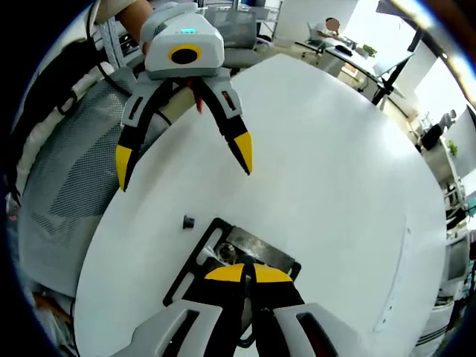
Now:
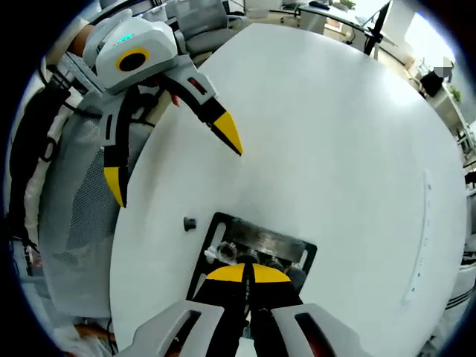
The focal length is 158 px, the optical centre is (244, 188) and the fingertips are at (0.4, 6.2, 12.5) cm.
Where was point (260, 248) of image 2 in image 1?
[255, 255]
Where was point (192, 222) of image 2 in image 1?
[191, 221]
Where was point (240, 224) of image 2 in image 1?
[240, 230]
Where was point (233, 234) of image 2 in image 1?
[233, 238]
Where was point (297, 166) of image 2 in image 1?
[294, 191]
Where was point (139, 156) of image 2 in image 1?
[149, 148]
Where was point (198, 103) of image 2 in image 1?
[225, 117]
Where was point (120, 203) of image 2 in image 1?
[121, 185]
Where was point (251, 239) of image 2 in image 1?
[248, 245]
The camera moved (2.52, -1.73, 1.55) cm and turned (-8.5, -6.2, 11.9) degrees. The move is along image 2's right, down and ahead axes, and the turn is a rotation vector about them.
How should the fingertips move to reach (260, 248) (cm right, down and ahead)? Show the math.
Same point in image 1: (255, 255)
Lens distortion: small
With the camera's turn undone = (255, 255) rotated by (8.5, 6.2, -11.9) degrees = (282, 225)
Parallax in y = 225 - 248 = -23 px
Pixels from centre = 225 - 188 = 37 px
Depth = (focal length · move down - pixels from centre · move ahead) / parallax = (158 · (-1.73) - 37 · 1.55) / (-23) = (-273.34 - 57.35) / (-23) = -330.69 / (-23) = 14.4 cm
Right of the camera ≈ 1.5 cm
Down from the camera ≈ 5.8 cm
Offset = (right, down, depth) - fingertips = (1.5, 5.8, 14.4) - (0.4, 6.2, 12.5) = (1.1, -0.4, 1.9) cm
If I closed now, would that point be between the fingertips? no
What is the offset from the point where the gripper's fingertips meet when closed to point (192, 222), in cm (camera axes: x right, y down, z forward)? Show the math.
Same point in image 1: (191, 221)
Lens distortion: small
With the camera's turn undone = (191, 221) rotated by (8.5, 6.2, -11.9) degrees = (215, 205)
Parallax in x = 215 - 192 = 23 px
Pixels from centre = 215 - 244 = -29 px
Depth = (focal length · move right - pixels from centre · move ahead) / parallax = (158 · 2.52 - (-29) · 1.55) / 23 = (398.16 - (-44.95)) / 23 = 443.11 / 23 = 19.3 cm
Right of the camera ≈ -6.8 cm
Down from the camera ≈ 4.4 cm
Offset = (right, down, depth) - fingertips = (-6.8, 4.4, 19.3) - (0.4, 6.2, 12.5) = (-7.2, -1.8, 6.8) cm
If I closed now, would that point be between the fingertips? no
